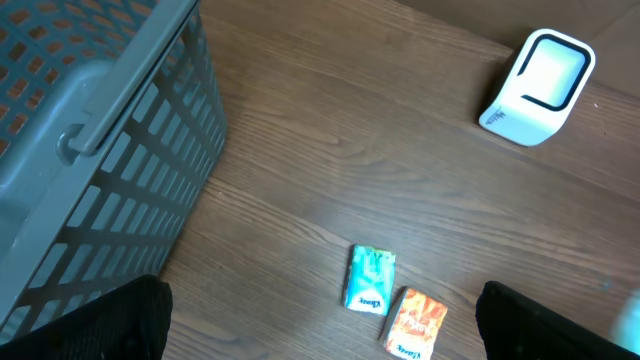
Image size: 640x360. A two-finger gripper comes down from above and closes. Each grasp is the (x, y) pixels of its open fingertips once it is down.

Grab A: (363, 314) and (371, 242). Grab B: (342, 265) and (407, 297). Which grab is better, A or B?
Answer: A

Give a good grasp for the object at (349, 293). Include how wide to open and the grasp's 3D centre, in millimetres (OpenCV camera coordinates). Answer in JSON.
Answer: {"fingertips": [[340, 272], [396, 284]], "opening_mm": 73, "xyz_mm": [59, 121, 405]}

